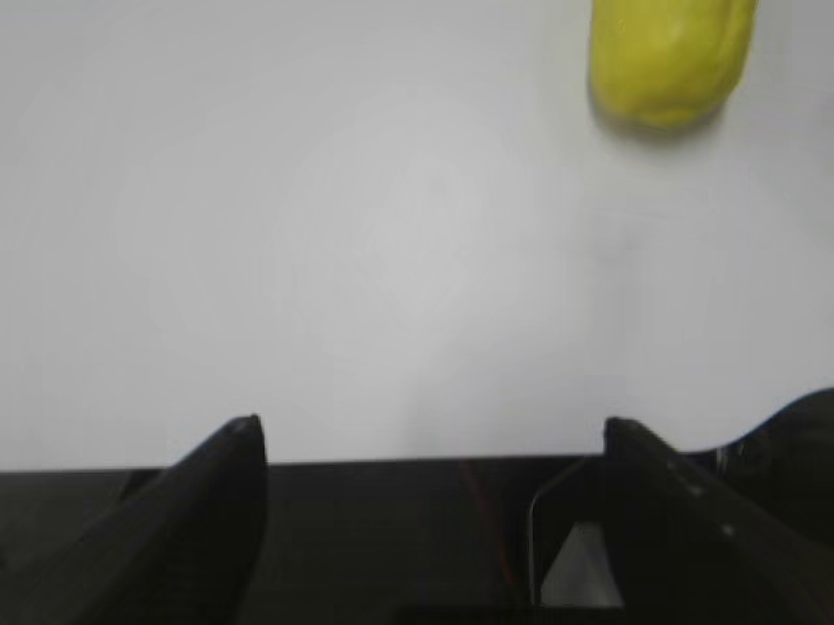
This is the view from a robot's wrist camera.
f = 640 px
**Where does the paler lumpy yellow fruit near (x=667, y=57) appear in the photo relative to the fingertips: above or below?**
above

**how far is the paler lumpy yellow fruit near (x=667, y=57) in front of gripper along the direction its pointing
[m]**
0.142

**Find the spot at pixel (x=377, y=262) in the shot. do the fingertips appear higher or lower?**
lower

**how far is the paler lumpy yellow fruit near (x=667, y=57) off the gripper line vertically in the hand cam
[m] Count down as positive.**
-0.071

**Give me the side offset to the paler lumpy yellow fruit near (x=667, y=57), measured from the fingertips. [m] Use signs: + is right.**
+0.084

